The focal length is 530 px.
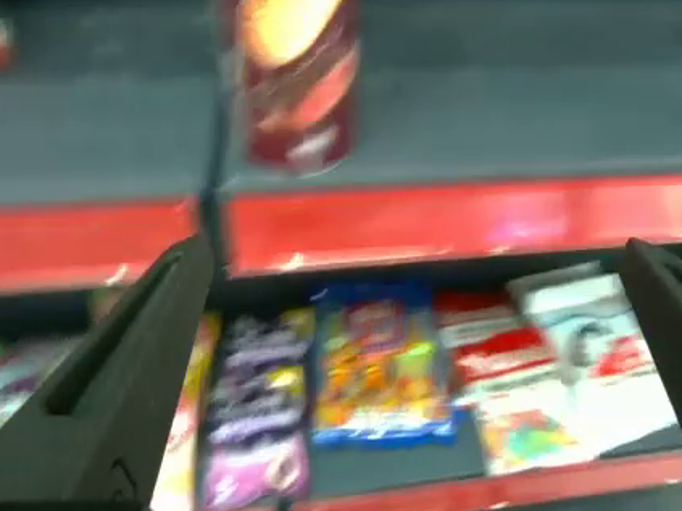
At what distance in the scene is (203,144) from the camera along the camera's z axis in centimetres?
31.8

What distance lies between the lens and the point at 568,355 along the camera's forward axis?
2.130ft

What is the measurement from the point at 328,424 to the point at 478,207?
1.284 feet

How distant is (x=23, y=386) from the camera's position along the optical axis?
664 mm

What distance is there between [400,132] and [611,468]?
1.676ft

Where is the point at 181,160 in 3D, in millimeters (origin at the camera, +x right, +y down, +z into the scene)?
(-88, -53, 306)

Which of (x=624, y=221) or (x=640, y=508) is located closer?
(x=624, y=221)

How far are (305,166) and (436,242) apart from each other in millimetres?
82

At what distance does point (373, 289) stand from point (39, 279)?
49.0 centimetres

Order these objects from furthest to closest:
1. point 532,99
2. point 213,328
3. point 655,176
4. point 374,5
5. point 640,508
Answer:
point 640,508 > point 213,328 > point 374,5 > point 532,99 > point 655,176

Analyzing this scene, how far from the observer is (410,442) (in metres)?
0.60

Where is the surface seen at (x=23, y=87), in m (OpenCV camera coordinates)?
(-0.213, -0.113, 0.376)

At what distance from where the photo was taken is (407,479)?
1.887 ft

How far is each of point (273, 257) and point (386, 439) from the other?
38.0 centimetres

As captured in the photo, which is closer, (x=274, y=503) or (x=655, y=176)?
(x=655, y=176)

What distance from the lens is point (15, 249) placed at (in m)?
0.29

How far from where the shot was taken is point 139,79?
1.238ft

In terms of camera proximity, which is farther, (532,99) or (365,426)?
(365,426)

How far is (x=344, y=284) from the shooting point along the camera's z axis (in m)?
0.75

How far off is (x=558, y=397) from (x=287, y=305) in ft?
1.23

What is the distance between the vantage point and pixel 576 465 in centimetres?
58.6

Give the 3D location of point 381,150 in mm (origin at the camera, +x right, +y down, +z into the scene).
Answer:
(24, -60, 307)

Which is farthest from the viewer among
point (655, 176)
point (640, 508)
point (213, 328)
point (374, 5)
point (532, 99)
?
point (640, 508)
